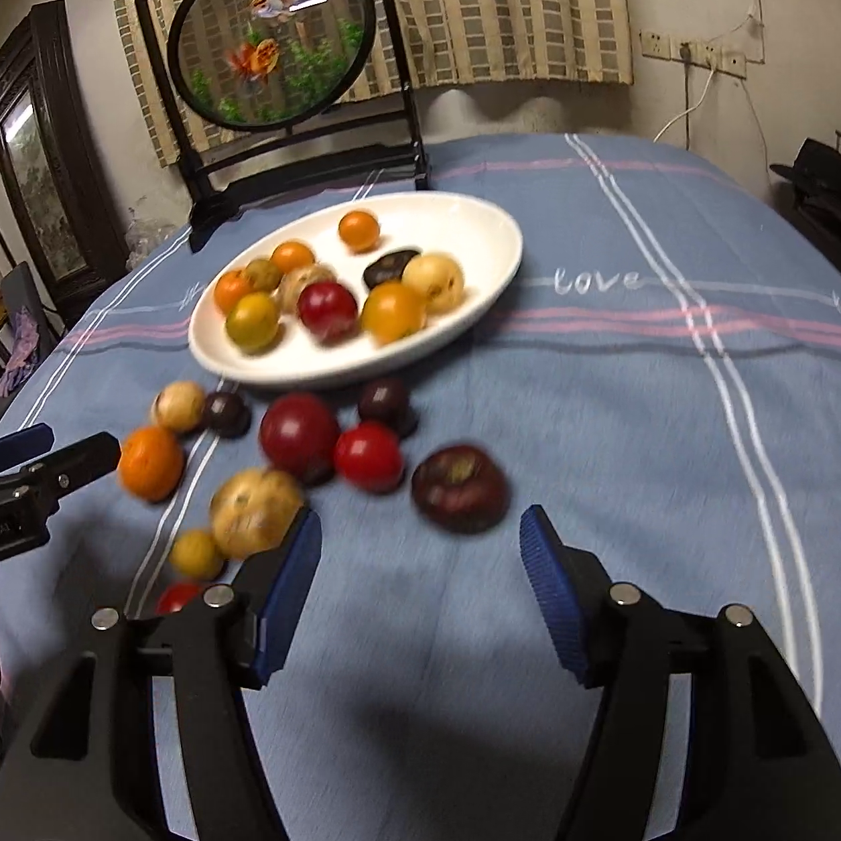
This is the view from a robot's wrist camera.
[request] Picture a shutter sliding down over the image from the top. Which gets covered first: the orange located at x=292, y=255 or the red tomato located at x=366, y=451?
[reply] the orange
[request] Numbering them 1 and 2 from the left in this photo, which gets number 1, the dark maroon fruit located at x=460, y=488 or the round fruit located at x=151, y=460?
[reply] the round fruit
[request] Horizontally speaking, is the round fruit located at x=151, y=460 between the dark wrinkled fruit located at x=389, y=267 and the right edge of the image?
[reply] no
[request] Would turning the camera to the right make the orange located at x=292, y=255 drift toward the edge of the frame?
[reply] yes
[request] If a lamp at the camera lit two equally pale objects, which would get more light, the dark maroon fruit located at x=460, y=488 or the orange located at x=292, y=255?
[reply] the dark maroon fruit
